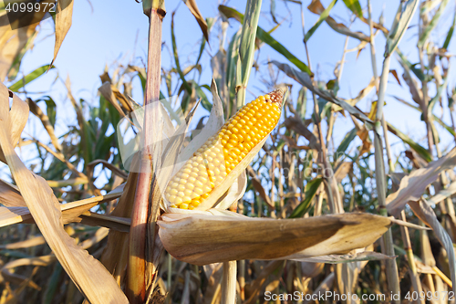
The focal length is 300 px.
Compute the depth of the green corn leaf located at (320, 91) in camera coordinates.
24.8 in
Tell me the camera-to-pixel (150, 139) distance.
12.7 in
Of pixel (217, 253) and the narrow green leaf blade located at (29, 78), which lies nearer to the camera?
Pixel (217, 253)
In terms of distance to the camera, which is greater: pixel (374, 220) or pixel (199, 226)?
Pixel (199, 226)
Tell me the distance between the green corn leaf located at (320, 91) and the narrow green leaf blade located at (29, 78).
24.2 in
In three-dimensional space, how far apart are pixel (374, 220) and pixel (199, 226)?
5.3 in
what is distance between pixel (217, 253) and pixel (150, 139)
5.7 in
